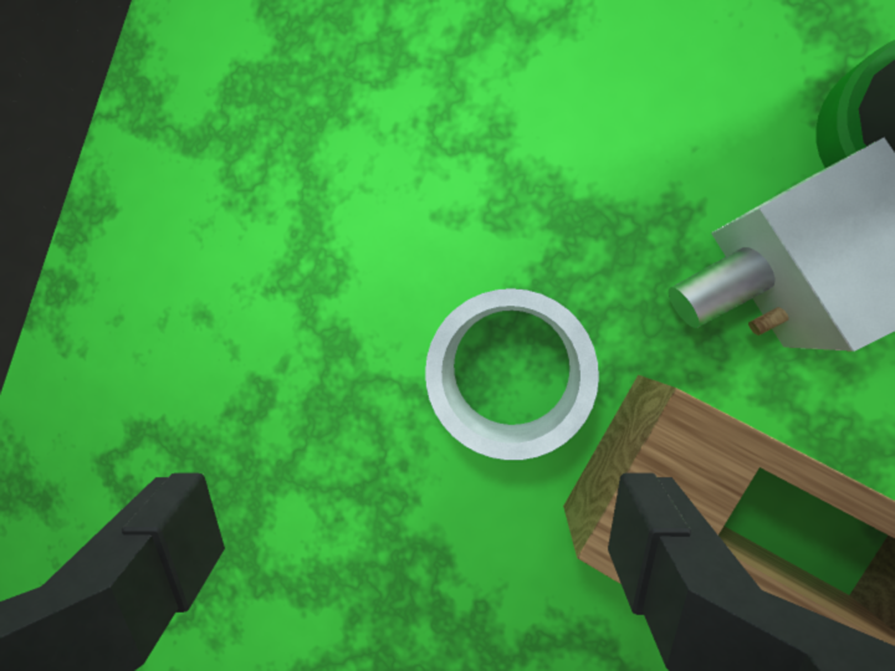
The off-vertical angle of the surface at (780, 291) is 0 degrees.
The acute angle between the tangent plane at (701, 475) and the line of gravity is 90 degrees.
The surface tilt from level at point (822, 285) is 0 degrees.
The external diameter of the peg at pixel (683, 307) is 1.1 inches.
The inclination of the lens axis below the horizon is 81 degrees.
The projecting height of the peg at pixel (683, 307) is 1.7 inches.
